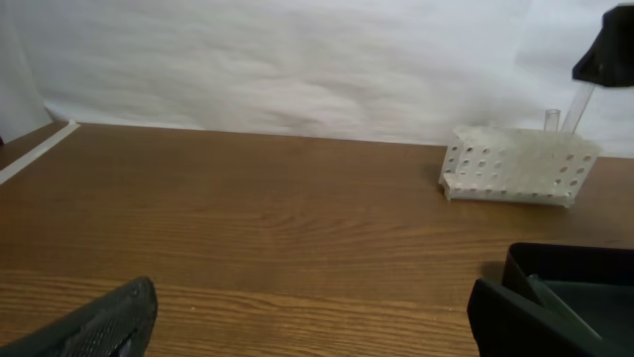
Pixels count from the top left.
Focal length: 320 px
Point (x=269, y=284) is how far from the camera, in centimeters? 32.1 centimeters
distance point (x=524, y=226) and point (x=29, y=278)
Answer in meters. 0.569 meters
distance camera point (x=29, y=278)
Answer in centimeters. 31.4 centimeters
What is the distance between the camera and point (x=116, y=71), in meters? 0.607 meters
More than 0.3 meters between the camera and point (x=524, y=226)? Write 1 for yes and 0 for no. 1
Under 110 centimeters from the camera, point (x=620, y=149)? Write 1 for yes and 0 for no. 1
